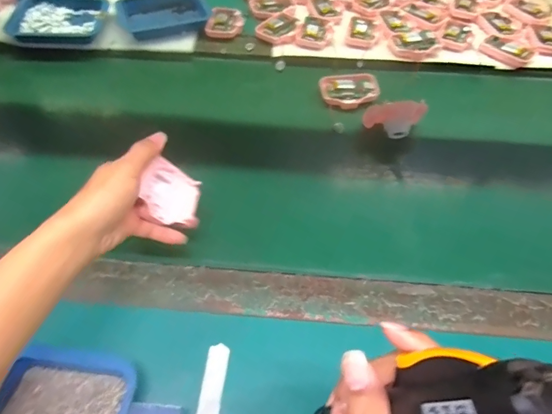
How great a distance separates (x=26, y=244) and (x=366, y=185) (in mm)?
411

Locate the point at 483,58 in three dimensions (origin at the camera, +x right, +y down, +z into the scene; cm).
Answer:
(34.5, -24.8, 68.3)

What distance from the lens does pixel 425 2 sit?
0.76m

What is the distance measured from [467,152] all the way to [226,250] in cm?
34.9

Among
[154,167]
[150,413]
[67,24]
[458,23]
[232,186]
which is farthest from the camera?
[458,23]

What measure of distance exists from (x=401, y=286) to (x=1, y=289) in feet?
1.20

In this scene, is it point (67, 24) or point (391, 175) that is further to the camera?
point (67, 24)

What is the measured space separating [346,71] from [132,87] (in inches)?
14.67

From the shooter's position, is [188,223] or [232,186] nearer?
[188,223]

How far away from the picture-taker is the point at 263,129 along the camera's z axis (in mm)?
577

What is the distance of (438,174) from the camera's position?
1.760ft

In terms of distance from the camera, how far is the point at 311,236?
54.8 cm

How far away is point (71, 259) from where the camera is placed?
0.30 m

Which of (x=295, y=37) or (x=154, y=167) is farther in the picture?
(x=295, y=37)

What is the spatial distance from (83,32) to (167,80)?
0.516 feet

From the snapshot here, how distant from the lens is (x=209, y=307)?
402 mm

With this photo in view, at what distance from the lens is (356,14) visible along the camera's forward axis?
2.393ft

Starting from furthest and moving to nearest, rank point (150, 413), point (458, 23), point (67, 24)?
point (458, 23)
point (67, 24)
point (150, 413)

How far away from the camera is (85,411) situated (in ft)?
1.09

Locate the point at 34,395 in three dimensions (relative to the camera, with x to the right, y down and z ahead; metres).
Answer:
(-0.209, 0.162, 0.332)

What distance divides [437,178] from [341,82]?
20.8 centimetres

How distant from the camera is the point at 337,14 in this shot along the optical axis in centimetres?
72.6

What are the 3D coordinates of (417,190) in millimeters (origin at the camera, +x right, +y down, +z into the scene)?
(185, -22, 535)
